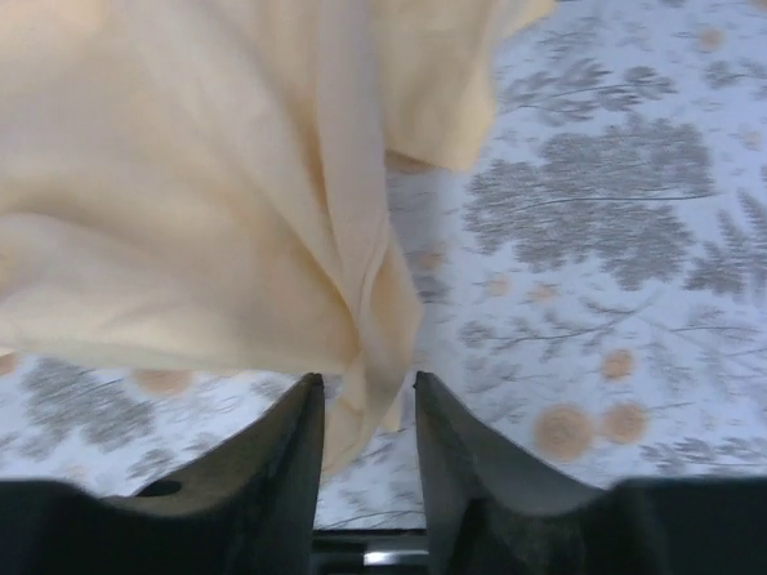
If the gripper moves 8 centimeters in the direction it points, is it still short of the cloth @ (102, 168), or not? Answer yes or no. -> yes
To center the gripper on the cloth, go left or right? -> Hmm, left.
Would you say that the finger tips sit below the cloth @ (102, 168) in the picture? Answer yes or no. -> Yes.
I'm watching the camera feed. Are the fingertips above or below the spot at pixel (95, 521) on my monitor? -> In the image, the fingertips are above the spot at pixel (95, 521).
